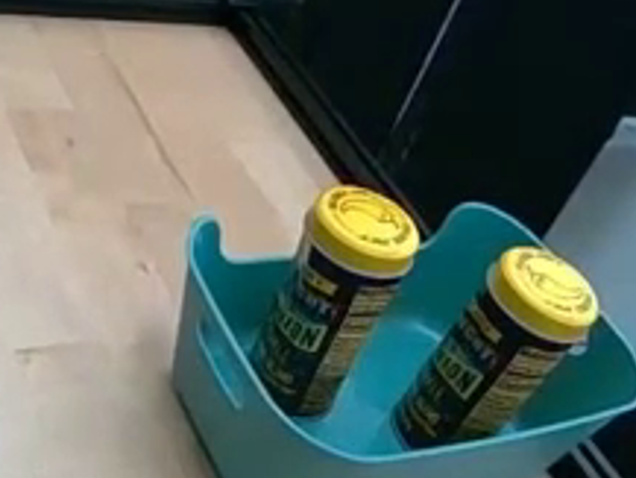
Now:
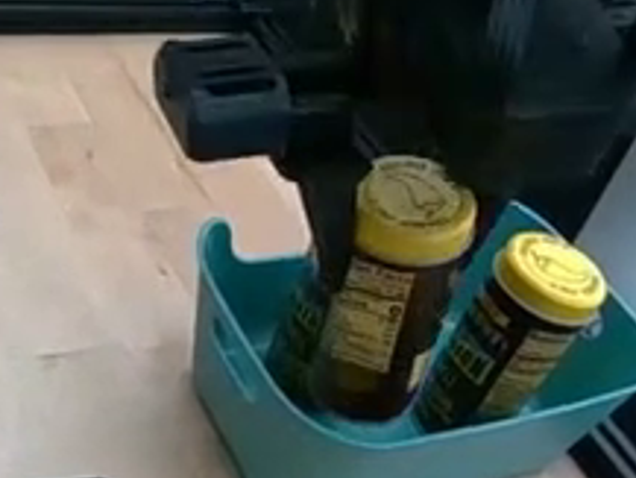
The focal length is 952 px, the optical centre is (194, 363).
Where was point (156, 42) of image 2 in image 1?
[141, 30]
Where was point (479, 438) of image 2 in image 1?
[463, 454]
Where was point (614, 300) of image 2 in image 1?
[602, 319]
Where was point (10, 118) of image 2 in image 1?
out of view
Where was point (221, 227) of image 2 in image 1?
[211, 225]
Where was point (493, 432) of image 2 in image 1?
[478, 449]
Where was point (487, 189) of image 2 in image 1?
moved
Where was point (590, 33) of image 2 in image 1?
moved
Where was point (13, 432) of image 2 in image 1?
out of view
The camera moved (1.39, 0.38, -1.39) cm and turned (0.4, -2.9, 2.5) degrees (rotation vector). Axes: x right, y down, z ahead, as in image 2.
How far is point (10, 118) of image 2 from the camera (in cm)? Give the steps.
Same point in image 1: out of view, so can't triangulate
Estimated depth ≈ 60.5 cm
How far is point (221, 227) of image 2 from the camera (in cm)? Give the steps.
Same point in image 1: (211, 225)
Lens distortion: small
With the camera's turn undone = (211, 225) rotated by (-0.4, 2.9, -2.5) degrees = (253, 230)
Parallax in x = 253 - 221 = 32 px
Pixels from centre = 253 - 194 = 59 px
Depth = (focal length * move right - pixels from centre * move ahead) / parallax = (952 * 1.39 - 59 * (-1.39)) / 32 = (1323.28 - (-82.01)) / 32 = 1405.29 / 32 = 43.9 cm
